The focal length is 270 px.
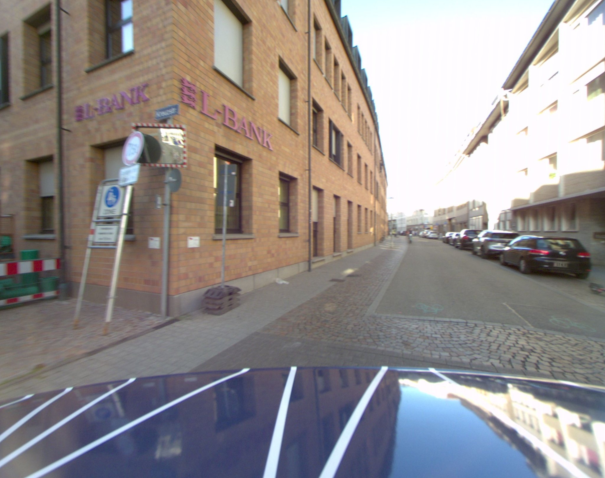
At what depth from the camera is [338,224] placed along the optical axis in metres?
15.5

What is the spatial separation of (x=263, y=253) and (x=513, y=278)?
336 inches

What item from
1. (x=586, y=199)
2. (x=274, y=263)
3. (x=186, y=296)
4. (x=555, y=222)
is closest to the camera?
(x=186, y=296)

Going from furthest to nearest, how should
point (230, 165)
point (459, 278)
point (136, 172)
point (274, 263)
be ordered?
point (459, 278) > point (274, 263) > point (230, 165) > point (136, 172)

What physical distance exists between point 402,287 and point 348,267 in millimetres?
4796

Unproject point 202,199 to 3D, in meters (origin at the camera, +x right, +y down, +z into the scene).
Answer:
(-2.10, -0.84, 5.50)

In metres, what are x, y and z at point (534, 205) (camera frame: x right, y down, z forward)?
(13.80, -2.04, 16.49)

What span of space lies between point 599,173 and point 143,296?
16.9 meters

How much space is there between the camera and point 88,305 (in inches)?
231

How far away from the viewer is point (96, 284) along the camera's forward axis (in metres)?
5.68

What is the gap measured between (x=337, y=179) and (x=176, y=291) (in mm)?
11114

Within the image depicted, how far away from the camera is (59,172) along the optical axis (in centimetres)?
599

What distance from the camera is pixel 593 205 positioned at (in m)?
12.6

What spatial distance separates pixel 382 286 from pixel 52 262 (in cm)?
862

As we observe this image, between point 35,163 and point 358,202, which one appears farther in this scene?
point 358,202

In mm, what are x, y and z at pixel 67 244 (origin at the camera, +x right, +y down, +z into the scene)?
(-5500, 120, 6103)

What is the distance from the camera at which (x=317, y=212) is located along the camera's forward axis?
34.9 feet

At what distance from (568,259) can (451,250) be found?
12.0 meters

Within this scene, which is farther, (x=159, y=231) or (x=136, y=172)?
(x=159, y=231)

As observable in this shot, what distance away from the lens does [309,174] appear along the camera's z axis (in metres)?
10.7

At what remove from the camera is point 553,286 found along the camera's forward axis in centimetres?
846

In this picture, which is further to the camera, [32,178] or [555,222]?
[555,222]

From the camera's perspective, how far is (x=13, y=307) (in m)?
5.35
